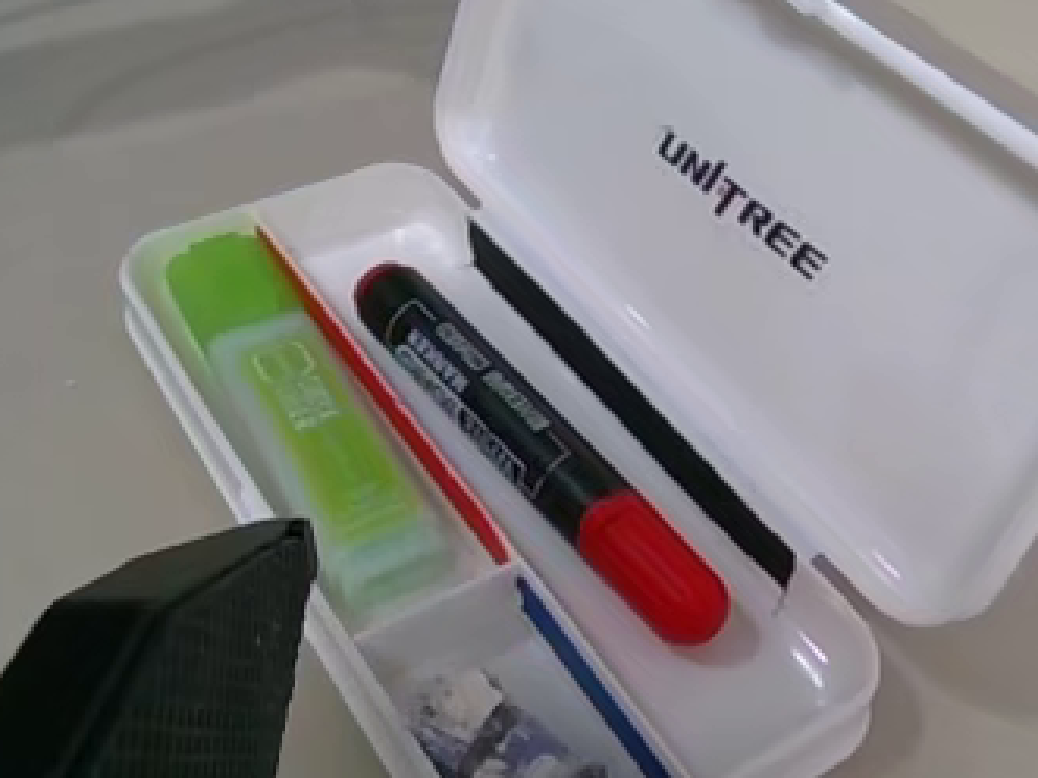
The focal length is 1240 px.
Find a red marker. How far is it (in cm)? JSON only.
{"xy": [490, 403], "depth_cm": 26.1}
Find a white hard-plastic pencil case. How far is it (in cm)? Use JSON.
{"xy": [848, 318], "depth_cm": 23.3}
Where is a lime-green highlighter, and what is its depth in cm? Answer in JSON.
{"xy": [381, 538], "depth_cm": 24.2}
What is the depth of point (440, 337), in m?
0.274
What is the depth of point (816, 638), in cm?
23.5
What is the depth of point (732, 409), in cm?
26.4
